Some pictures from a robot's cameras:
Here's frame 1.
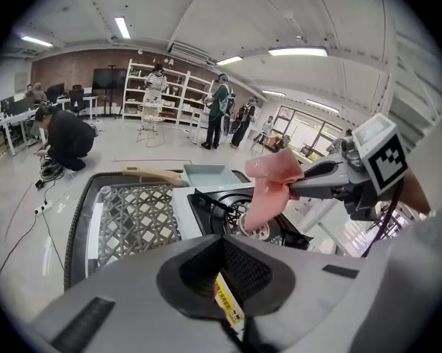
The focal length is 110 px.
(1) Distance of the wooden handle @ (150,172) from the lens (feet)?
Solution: 0.9 ft
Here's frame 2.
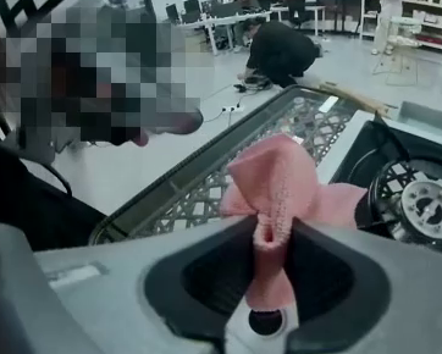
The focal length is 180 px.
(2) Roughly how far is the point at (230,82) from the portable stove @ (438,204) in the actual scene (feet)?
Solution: 8.0 ft
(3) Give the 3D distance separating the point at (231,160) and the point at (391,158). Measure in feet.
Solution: 0.9 ft
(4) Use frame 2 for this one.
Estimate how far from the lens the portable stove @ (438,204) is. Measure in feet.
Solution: 0.3 ft
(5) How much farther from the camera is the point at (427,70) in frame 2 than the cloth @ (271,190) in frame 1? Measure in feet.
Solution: 3.4 ft
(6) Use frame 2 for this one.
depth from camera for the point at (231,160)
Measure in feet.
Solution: 1.2 ft
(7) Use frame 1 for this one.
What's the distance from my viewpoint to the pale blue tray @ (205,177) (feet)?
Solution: 1.5 ft
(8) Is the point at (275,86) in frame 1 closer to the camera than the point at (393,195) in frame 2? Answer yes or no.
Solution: No
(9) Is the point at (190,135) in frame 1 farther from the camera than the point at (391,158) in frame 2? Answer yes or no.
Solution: Yes
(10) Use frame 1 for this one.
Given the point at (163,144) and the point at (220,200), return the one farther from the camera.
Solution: The point at (163,144)
